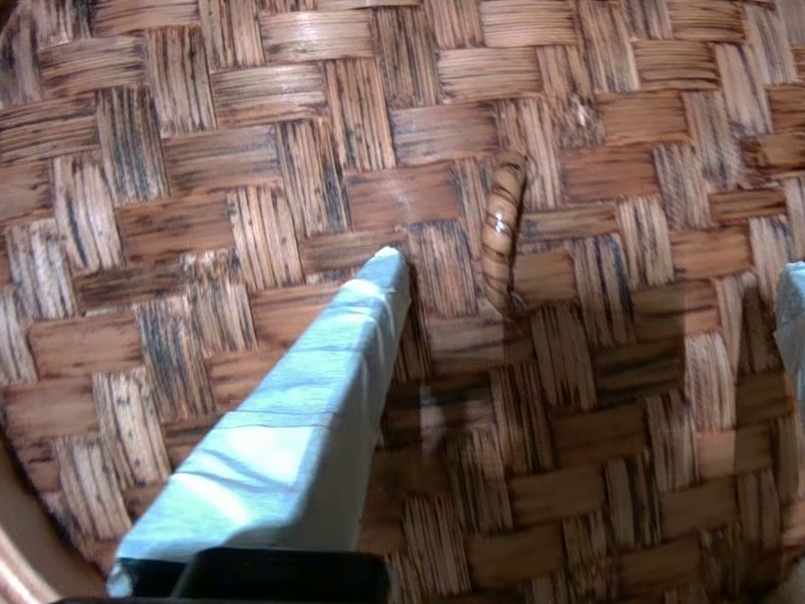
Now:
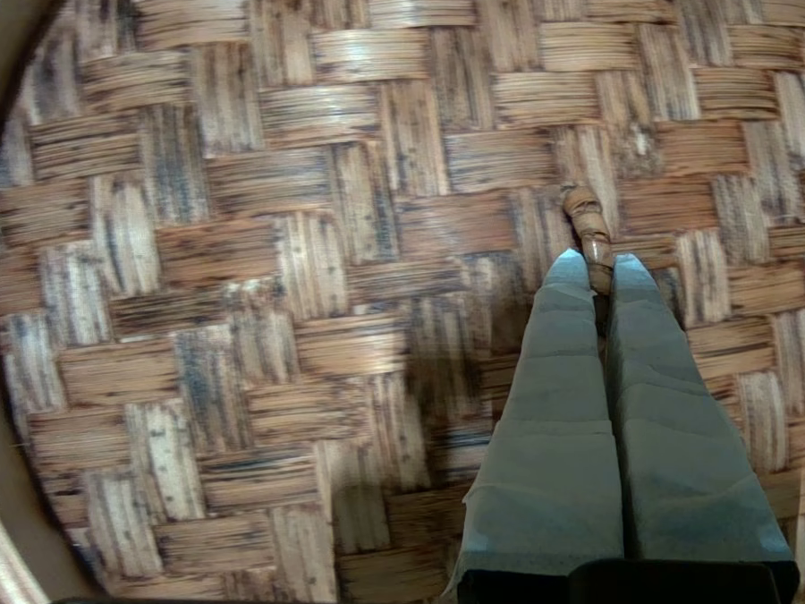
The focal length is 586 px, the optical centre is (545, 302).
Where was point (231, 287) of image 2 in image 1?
[188, 260]
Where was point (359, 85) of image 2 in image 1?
[306, 64]
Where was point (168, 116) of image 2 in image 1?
[124, 98]
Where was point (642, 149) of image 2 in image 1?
[583, 120]
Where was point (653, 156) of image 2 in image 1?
[593, 126]
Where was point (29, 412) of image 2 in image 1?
[1, 385]
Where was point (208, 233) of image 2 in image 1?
[165, 209]
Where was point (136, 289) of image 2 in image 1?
[98, 264]
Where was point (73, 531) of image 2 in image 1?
[48, 496]
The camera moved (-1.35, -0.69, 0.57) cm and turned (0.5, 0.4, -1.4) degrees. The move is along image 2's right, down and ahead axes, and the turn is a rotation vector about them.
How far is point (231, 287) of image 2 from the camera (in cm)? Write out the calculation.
In image 1: (188, 260)
Lens distortion: small
Without the rotation = (188, 260) rotated by (-0.5, -0.4, 1.4) degrees = (184, 256)
Disparity in x = 184 - 231 = -47 px
Pixels from centre = 184 - 545 = -361 px
Depth = (focal length × move right - pixels from centre × move ahead) / disparity = (586 × (-1.35) - (-361) × 0.57) / (-47) = (-791.1 - (-205.77)) / (-47) = -585.33 / (-47) = 12.5 cm
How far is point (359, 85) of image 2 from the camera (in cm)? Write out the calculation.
In image 1: (306, 64)
Lens distortion: small
Without the rotation = (306, 64) rotated by (-0.5, -0.4, 1.4) degrees = (308, 63)
Disparity in x = 308 - 359 = -51 px
Pixels from centre = 308 - 545 = -237 px
Depth = (focal length × move right - pixels from centre × move ahead) / disparity = (586 × (-1.35) - (-237) × 0.57) / (-51) = (-791.1 - (-135.09)) / (-51) = -656.01 / (-51) = 12.9 cm
